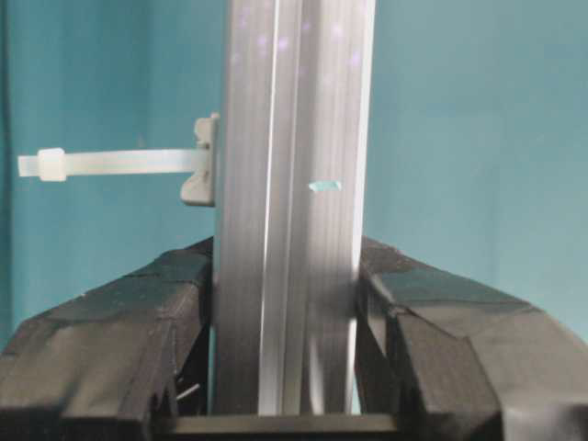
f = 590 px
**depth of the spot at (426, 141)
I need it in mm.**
412 mm

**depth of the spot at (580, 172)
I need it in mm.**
413 mm

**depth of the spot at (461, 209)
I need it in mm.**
418 mm

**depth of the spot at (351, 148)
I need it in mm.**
117 mm

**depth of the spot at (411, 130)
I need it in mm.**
410 mm

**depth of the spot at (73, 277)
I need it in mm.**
419 mm

